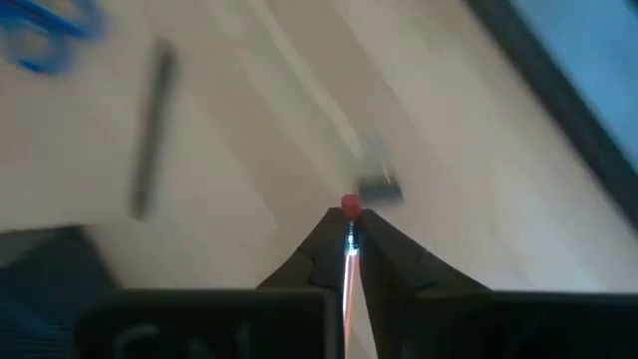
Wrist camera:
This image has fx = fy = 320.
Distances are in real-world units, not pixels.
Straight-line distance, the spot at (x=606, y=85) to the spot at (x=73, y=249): 0.48m.
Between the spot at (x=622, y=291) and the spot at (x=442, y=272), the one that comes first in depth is the spot at (x=442, y=272).
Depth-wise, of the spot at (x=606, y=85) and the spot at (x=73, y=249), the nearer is the spot at (x=73, y=249).
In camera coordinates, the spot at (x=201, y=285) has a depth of 0.25m.
